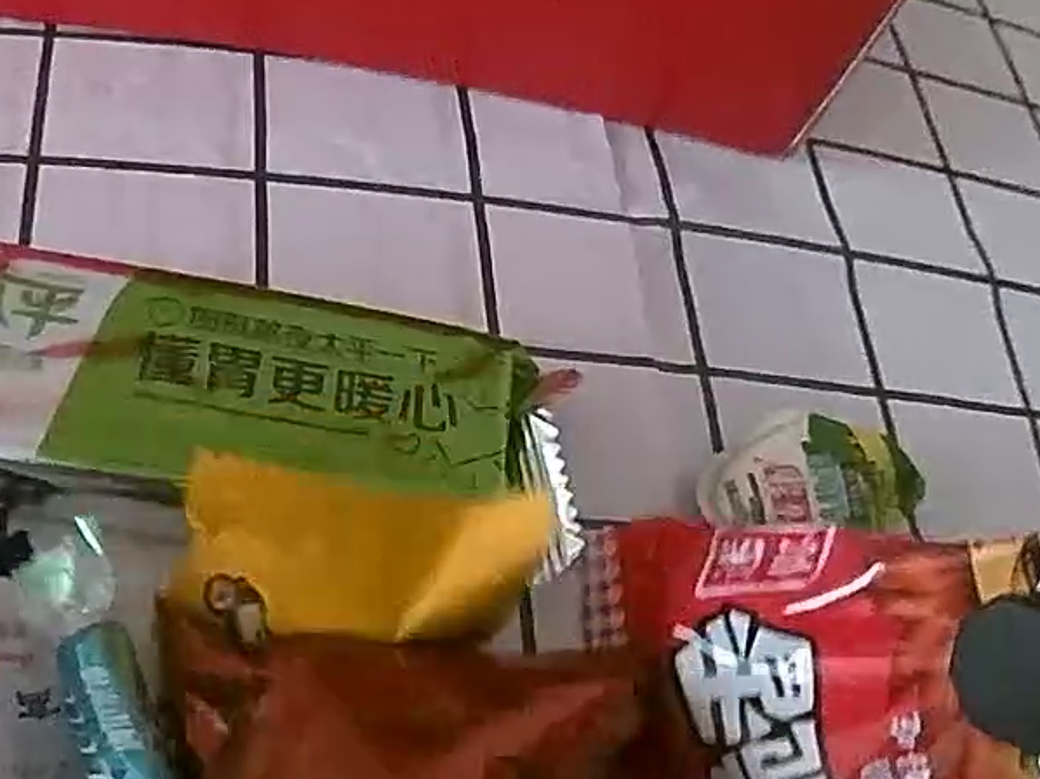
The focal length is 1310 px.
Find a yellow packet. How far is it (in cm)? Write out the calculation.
Position in the image: (329, 557)
Edge pixels: (191, 535), (529, 578)
Apparent size = sqrt((529 - 191)^2 + (578 - 535)^2) = 341 px
Real size: about 5.2 cm
Distance from the camera = focal length * real size / apparent size = 1310 * 5.2 / 341 = 20.0 cm
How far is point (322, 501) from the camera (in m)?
0.198
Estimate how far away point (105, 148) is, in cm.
25.6
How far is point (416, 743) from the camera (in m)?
0.165
